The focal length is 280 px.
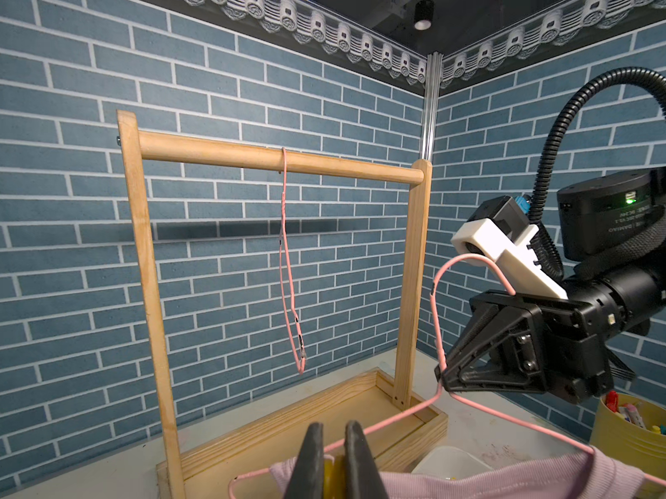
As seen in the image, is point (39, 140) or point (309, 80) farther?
point (309, 80)

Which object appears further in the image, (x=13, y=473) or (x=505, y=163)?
(x=505, y=163)

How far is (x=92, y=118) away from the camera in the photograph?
51.0cm

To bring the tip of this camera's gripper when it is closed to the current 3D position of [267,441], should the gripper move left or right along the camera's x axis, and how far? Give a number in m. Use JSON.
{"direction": "left", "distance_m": 0.144}

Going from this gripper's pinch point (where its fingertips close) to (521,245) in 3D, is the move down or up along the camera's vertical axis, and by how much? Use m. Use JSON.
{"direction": "up", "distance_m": 0.058}

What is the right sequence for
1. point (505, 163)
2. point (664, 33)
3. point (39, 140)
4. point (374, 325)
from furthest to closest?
point (374, 325)
point (505, 163)
point (664, 33)
point (39, 140)

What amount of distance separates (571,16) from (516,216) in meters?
0.75

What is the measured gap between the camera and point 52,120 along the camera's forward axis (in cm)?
48.3

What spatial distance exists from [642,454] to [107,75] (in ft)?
3.74

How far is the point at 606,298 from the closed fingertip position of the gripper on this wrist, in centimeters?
24.6

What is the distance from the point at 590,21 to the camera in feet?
2.08

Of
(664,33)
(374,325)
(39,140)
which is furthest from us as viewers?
(374,325)

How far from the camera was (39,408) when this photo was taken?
0.52 m

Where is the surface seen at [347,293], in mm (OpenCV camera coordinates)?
(47, 141, 906)

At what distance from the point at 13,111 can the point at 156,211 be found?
0.23m

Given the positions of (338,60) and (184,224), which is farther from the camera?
(338,60)

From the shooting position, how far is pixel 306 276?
0.81 meters

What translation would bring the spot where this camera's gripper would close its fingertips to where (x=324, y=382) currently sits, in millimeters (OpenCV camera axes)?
(-27, 324, 732)

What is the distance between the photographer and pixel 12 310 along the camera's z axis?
48.2cm

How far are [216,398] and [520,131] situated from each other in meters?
1.04

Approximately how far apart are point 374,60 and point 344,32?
116 mm

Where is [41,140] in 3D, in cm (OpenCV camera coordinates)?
(-48.4, -16.9, 47.9)

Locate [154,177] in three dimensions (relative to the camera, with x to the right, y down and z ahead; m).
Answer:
(-0.358, -0.133, 0.573)

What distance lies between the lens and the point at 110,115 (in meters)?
0.52

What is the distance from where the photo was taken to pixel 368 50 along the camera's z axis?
0.81 metres

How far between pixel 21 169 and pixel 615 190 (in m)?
0.77

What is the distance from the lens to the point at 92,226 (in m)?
0.53
